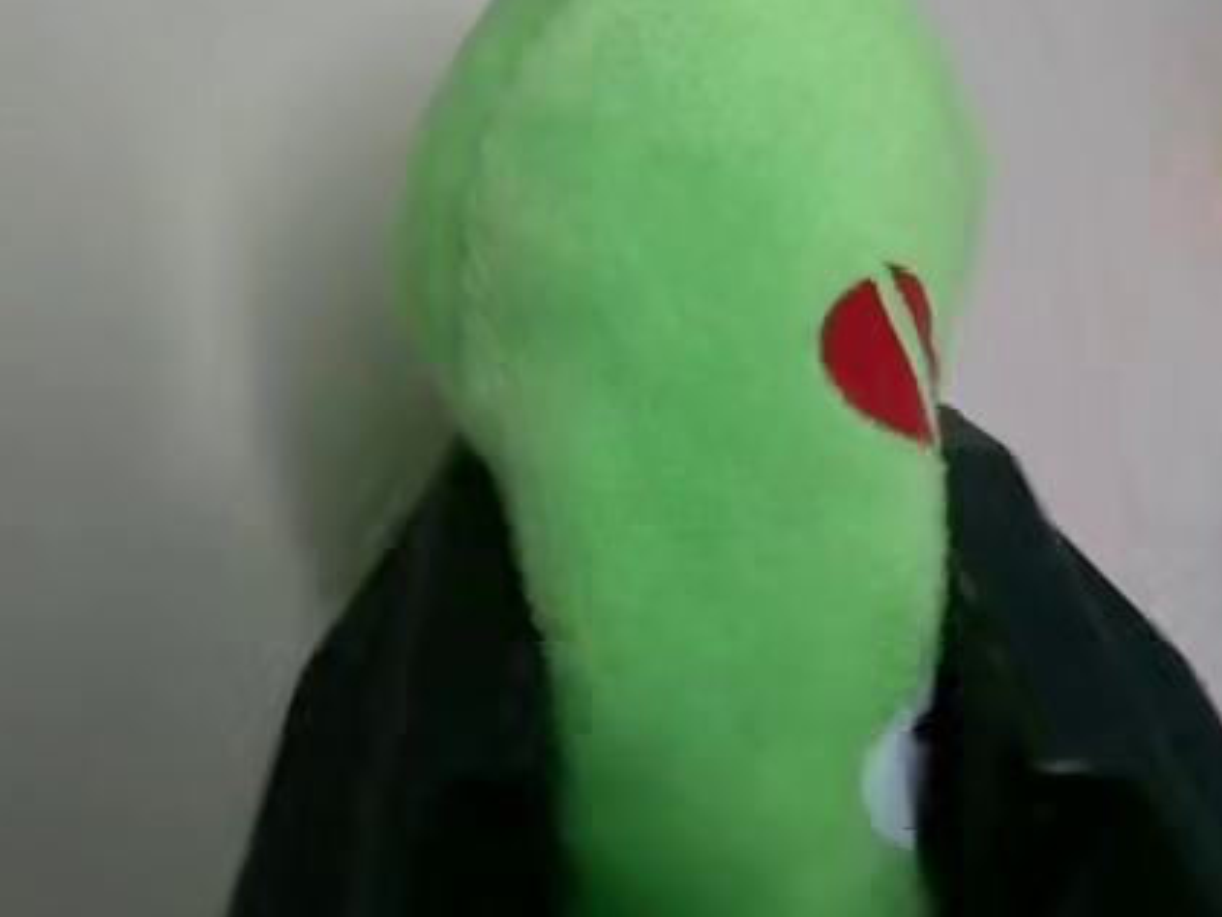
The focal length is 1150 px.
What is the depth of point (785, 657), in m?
0.061
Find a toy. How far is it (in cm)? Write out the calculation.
Position in the image: (692, 207)
Edges: (471, 442), (936, 442)
Size in the image = 936 − 471 = 465 px
Actual size ≈ 2.7 cm
Depth = focal length × actual size ÷ size in the image = 1150 × 2.7 ÷ 465 = 6.7 cm
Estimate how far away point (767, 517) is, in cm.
6.2
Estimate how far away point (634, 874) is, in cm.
6.2
